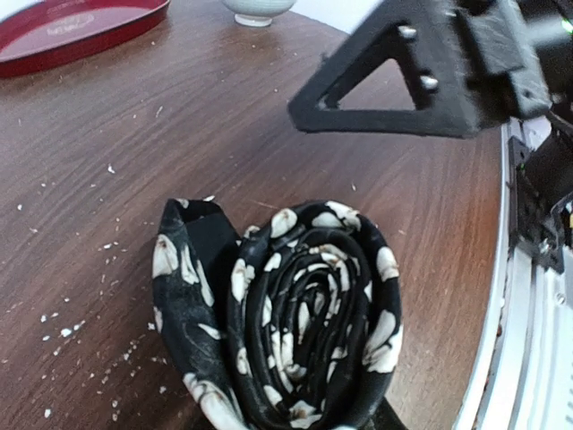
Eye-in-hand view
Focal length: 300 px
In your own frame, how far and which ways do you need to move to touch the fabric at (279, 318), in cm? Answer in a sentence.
Measured from the fingertips in the gripper frame, the fabric lies 0.6 cm to the left, 1.8 cm up and 1.1 cm forward.
